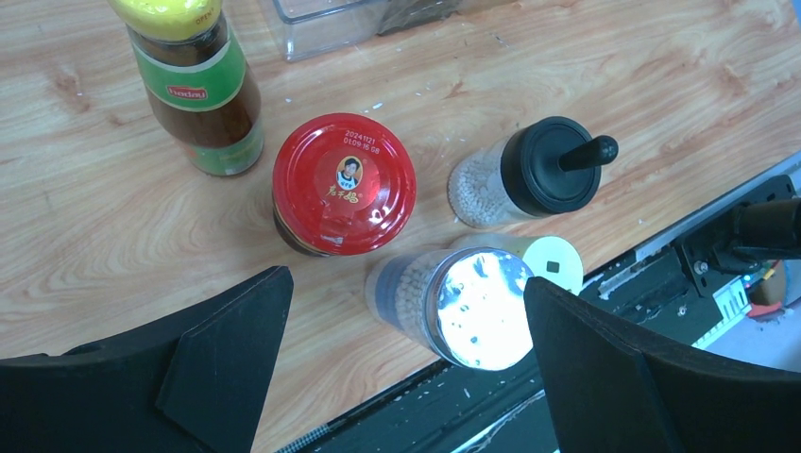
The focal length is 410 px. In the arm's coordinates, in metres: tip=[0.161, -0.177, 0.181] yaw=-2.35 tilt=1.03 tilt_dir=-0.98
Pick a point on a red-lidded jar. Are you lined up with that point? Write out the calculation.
Red-lidded jar: pixel (343, 170)
Spot straight below the gripper: (338, 280)
Error right in the image ≈ -0.019 m
Error up in the image ≈ 0.049 m
Image right, in the arm's axes = (cos(yaw), sin(yaw)) = (cos(-2.35), sin(-2.35)) = (-0.703, -0.711)
Image up, in the arm's axes = (-sin(yaw), cos(yaw)) = (0.711, -0.703)
Move = error right * image right + error up * image up = -0.019 * (-0.703, -0.711) + 0.049 * (0.711, -0.703) = (0.048, -0.021) m
New position = tip + move = (0.161, -0.177) + (0.048, -0.021) = (0.209, -0.198) m
Length of the move = sqrt(0.048^2 + (-0.021)^2) = 0.052 m
Lined up (within 0.02 m)? 0.052 >= 0.02, so no
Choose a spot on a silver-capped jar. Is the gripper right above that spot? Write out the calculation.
Silver-capped jar: pixel (443, 294)
Spot straight below the gripper: (338, 280)
Error right in the image ≈ 0.025 m
Error up in the image ≈ -0.006 m
Image right, in the arm's axes = (cos(yaw), sin(yaw)) = (cos(-2.35), sin(-2.35)) = (-0.703, -0.711)
Image up, in the arm's axes = (-sin(yaw), cos(yaw)) = (0.711, -0.703)
Move = error right * image right + error up * image up = 0.025 * (-0.703, -0.711) + (-0.006) * (0.711, -0.703) = (-0.022, -0.014) m
New position = tip + move = (0.161, -0.177) + (-0.022, -0.014) = (0.139, -0.191) m
Length of the move = sqrt((-0.022)^2 + (-0.014)^2) = 0.026 m
Lined up (within 0.02 m)? 0.026 >= 0.02, so no
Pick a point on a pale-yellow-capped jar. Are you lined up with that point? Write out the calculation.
Pale-yellow-capped jar: pixel (204, 98)
Spot straight below the gripper: (338, 280)
Error right in the image ≈ -0.078 m
Error up in the image ≈ 0.073 m
Image right, in the arm's axes = (cos(yaw), sin(yaw)) = (cos(-2.35), sin(-2.35)) = (-0.703, -0.711)
Image up, in the arm's axes = (-sin(yaw), cos(yaw)) = (0.711, -0.703)
Move = error right * image right + error up * image up = -0.078 * (-0.703, -0.711) + 0.073 * (0.711, -0.703) = (0.107, 0.004) m
New position = tip + move = (0.161, -0.177) + (0.107, 0.004) = (0.268, -0.173) m
Length of the move = sqrt(0.107^2 + 0.004^2) = 0.107 m
Lined up (within 0.02 m)? 0.107 >= 0.02, so no
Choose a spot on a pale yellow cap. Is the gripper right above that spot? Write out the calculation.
Pale yellow cap: pixel (165, 19)
Spot straight below the gripper: (338, 280)
Error right in the image ≈ -0.081 m
Error up in the image ≈ 0.075 m
Image right, in the arm's axes = (cos(yaw), sin(yaw)) = (cos(-2.35), sin(-2.35)) = (-0.703, -0.711)
Image up, in the arm's axes = (-sin(yaw), cos(yaw)) = (0.711, -0.703)
Move = error right * image right + error up * image up = -0.081 * (-0.703, -0.711) + 0.075 * (0.711, -0.703) = (0.110, 0.005) m
New position = tip + move = (0.161, -0.177) + (0.110, 0.005) = (0.271, -0.172) m
Length of the move = sqrt(0.110^2 + 0.005^2) = 0.110 m
Lined up (within 0.02 m)? 0.110 >= 0.02, so no
